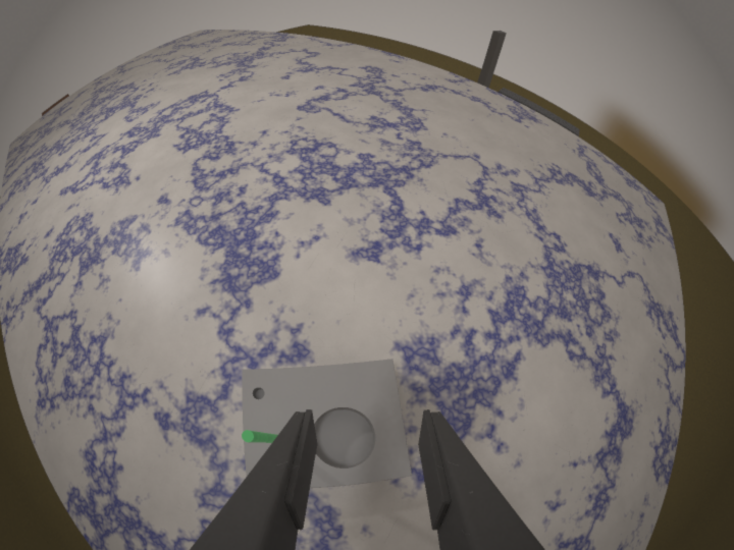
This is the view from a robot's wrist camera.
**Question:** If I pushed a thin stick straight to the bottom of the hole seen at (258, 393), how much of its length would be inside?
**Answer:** approximately 0.7 cm

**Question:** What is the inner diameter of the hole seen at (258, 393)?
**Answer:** approximately 0.8 cm

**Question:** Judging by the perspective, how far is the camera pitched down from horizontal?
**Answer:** approximately 58°

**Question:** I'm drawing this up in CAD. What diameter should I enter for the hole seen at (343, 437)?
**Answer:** approximately 4.0 cm

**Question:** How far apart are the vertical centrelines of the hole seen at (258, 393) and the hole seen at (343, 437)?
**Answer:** approximately 6.1 cm

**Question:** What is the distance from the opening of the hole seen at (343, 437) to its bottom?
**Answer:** approximately 1.6 cm

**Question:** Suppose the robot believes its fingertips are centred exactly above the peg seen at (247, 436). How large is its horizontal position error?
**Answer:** approximately 4.6 cm

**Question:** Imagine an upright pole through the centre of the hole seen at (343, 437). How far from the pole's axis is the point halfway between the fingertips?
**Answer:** approximately 0.6 cm

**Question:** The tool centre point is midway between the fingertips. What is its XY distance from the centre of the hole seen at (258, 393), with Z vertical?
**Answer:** approximately 6.6 cm

